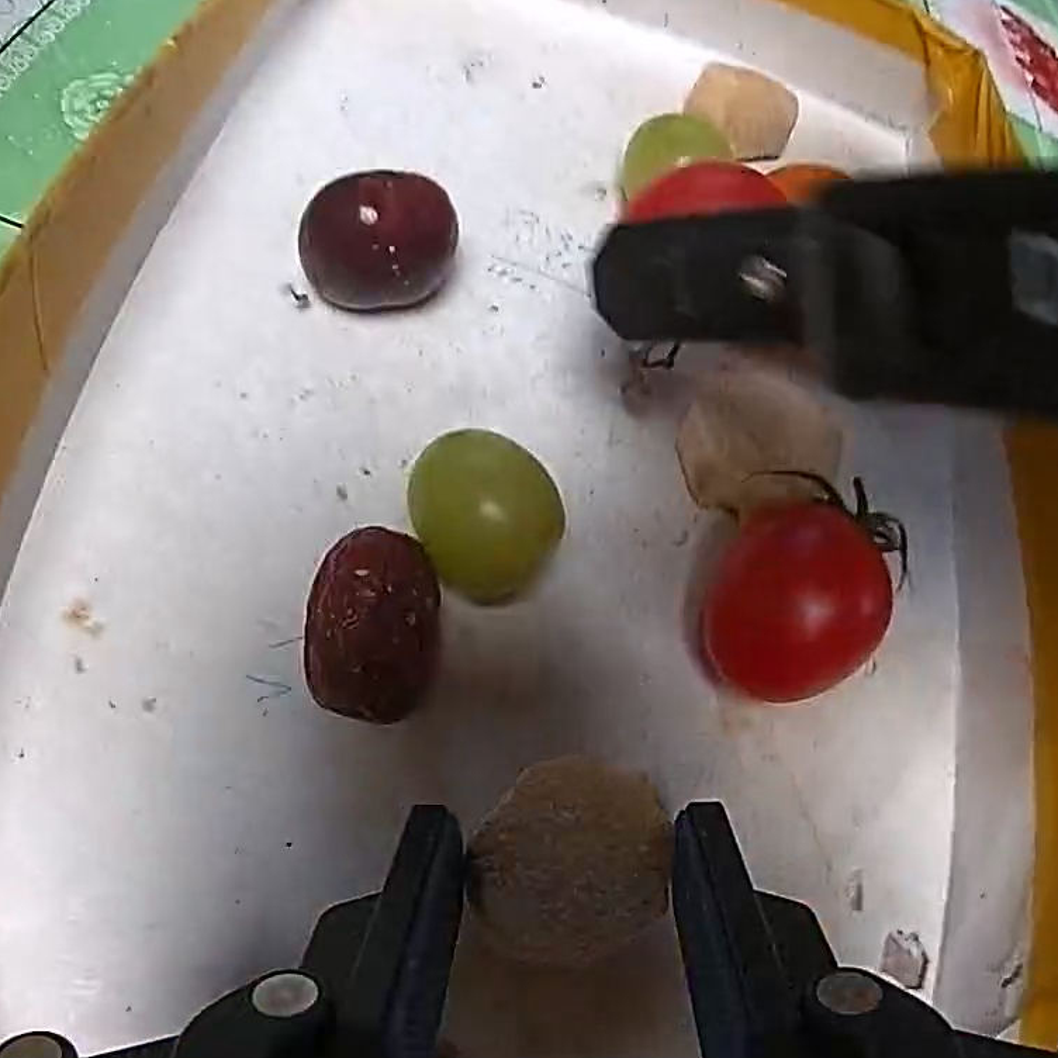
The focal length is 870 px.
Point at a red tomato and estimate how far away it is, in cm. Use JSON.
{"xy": [798, 607], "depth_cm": 13.4}
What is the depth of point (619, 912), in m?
0.115
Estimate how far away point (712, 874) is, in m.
0.098
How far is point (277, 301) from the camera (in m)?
0.153
